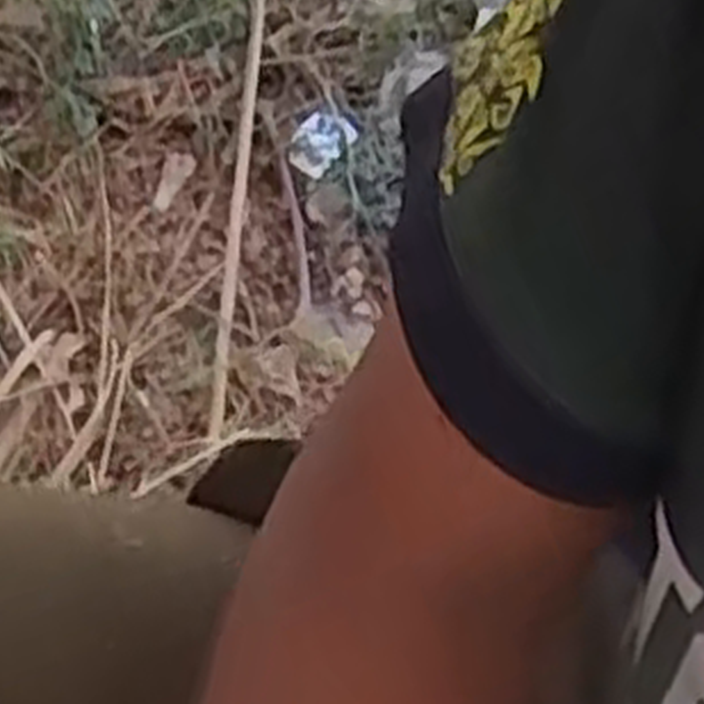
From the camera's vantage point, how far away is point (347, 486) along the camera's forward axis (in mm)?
337

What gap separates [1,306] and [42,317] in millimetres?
29

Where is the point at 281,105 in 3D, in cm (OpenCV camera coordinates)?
(-5.0, -17.3, 98.6)

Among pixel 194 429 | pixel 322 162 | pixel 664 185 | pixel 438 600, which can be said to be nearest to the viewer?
pixel 664 185

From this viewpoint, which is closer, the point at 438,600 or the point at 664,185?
the point at 664,185

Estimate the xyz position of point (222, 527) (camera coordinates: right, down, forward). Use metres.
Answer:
(-0.038, 0.051, 0.410)

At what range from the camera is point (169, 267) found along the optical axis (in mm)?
927

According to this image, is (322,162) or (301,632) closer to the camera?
(301,632)

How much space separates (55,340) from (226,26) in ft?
0.861

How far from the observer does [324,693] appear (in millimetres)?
326

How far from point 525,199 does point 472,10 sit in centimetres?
75.2

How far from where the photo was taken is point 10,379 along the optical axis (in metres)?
0.887

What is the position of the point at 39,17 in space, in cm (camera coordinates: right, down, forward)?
(-22.8, -24.5, 101.1)

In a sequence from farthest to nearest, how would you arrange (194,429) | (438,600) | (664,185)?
(194,429), (438,600), (664,185)

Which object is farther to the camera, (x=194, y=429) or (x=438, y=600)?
(x=194, y=429)

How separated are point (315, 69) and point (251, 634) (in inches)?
27.85

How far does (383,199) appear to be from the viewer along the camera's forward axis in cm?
94.1

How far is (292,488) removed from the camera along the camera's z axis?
1.154 feet

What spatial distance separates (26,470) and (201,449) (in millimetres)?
120

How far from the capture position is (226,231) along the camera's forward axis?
0.944m

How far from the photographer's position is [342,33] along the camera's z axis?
3.310ft

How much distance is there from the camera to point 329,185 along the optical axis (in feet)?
3.113

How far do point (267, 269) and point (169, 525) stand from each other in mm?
538
